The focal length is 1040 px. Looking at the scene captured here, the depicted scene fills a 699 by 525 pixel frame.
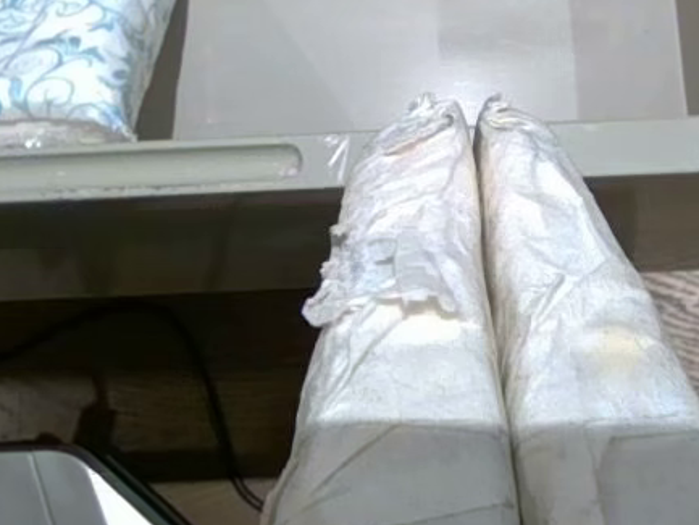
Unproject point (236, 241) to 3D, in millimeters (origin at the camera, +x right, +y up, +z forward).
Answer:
(-43, 8, 400)

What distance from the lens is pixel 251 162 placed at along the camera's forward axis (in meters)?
0.34

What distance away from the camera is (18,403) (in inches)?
36.16

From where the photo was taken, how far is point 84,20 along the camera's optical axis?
442 millimetres

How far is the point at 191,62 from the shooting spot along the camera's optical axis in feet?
1.80

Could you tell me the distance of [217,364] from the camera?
0.91 m

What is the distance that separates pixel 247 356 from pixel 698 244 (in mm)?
532

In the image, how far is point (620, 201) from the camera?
359mm

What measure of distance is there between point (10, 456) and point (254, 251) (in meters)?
0.33

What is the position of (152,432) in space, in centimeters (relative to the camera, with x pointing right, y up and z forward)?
(-16.8, -14.4, 90.5)

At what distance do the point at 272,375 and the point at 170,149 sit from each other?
0.58 m

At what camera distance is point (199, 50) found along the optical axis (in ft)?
1.80

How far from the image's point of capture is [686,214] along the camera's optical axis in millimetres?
379

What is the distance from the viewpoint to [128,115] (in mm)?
416

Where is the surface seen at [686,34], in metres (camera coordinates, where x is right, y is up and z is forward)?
(0.171, 0.115, 0.514)

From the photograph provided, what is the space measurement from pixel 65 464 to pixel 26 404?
0.28m
